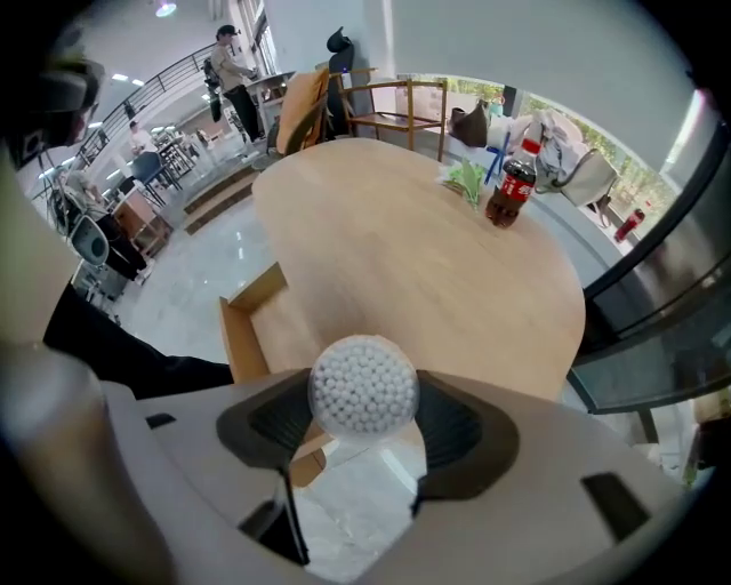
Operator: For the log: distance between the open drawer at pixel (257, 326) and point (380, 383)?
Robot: roughly 15.3 inches
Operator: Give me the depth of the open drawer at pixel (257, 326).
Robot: roughly 14.3 inches
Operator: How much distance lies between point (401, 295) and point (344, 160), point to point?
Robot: roughly 19.6 inches
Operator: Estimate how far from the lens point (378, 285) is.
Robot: roughly 9.6 inches
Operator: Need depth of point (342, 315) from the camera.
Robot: roughly 9.0 inches
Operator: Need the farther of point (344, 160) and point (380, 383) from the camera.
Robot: point (344, 160)
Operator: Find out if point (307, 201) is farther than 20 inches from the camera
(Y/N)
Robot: N
